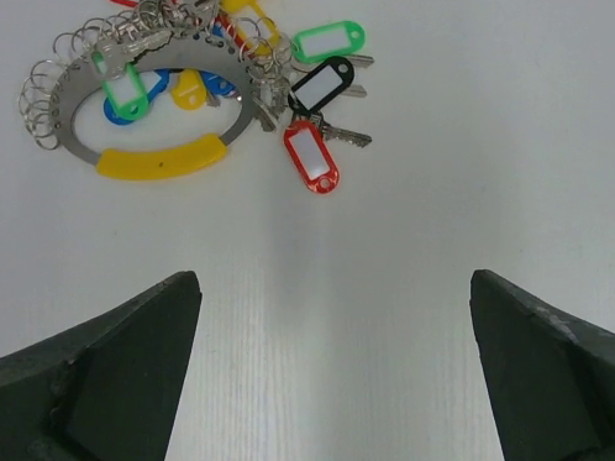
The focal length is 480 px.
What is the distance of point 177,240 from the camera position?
30.6 cm

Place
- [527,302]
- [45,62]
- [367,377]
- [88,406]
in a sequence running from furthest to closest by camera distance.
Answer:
1. [45,62]
2. [367,377]
3. [527,302]
4. [88,406]

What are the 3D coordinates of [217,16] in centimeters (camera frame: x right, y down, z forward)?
(-5.7, -13.6, 30.7)

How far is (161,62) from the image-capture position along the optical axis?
0.305 meters

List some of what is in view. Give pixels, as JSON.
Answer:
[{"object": "keyring", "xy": [166, 157]}]

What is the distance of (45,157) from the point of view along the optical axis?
12.31 inches

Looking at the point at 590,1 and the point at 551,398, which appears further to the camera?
the point at 590,1

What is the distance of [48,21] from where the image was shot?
0.320 meters

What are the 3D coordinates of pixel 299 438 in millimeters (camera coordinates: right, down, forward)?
(-4, 125, 293)

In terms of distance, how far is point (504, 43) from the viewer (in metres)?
0.306

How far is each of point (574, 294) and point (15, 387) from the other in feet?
1.001

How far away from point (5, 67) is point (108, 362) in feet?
1.000

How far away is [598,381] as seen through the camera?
0.072 m

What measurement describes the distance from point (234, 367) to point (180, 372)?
0.174m

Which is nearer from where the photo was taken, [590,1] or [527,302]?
[527,302]

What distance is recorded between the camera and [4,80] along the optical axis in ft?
1.043

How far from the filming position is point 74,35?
30.8 centimetres

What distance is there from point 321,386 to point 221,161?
0.152m
